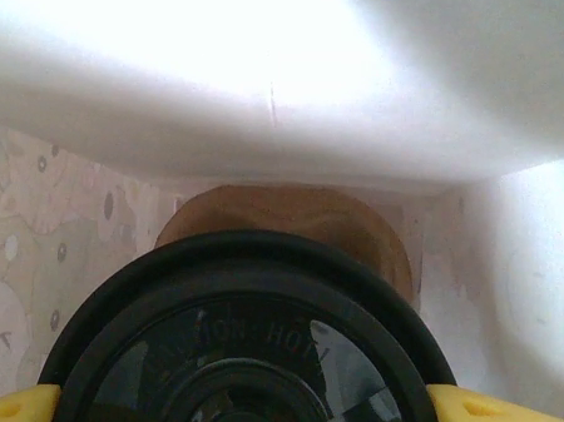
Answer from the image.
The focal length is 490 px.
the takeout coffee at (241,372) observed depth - 8.3 cm
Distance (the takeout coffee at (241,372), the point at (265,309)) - 1.1 cm
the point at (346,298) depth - 8.5 cm
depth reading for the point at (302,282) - 8.4 cm
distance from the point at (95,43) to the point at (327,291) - 5.7 cm
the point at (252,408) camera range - 8.2 cm
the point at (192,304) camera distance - 8.3 cm
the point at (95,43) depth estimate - 7.9 cm
